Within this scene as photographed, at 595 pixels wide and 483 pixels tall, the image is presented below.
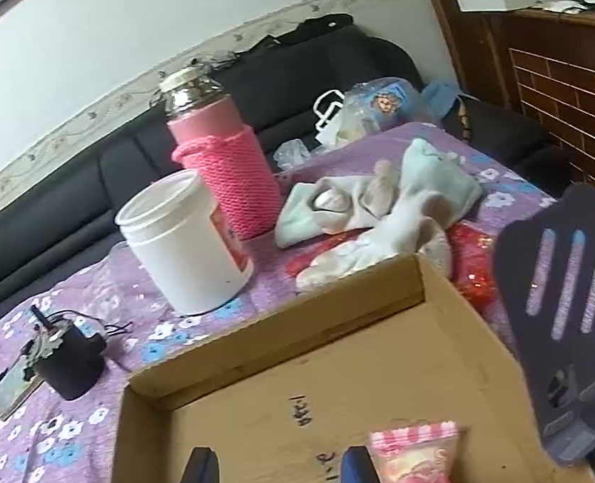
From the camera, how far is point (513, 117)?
39.17 inches

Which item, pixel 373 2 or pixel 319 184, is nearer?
pixel 319 184

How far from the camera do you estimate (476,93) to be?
1395mm

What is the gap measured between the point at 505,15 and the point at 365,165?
842mm

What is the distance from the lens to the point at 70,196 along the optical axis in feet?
4.453

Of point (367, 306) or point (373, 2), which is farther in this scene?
point (373, 2)

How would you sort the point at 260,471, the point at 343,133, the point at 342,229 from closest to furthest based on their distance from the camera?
the point at 260,471 < the point at 342,229 < the point at 343,133

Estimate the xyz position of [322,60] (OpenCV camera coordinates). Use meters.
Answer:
(0.085, -0.602, 1.362)

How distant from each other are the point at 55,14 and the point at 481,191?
1629 mm

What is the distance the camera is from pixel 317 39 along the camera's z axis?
136.8 cm

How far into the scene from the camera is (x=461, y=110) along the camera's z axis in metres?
1.164

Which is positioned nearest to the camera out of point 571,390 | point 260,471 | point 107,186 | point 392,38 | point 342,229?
point 571,390

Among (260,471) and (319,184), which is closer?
(260,471)

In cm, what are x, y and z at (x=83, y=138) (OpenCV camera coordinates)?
(-79.5, -43.3, 151.0)

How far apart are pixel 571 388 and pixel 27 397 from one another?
484 millimetres

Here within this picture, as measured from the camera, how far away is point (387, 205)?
13.45 inches

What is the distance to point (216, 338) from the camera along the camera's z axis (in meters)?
0.260

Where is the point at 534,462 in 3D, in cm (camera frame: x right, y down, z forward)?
(10.6, 9.0, 15.3)

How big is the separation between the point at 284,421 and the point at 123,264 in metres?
0.389

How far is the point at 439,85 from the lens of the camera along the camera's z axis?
1.321 m

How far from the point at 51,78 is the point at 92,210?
0.582 meters

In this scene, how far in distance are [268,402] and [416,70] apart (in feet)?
4.797

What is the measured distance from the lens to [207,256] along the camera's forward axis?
35.8 cm
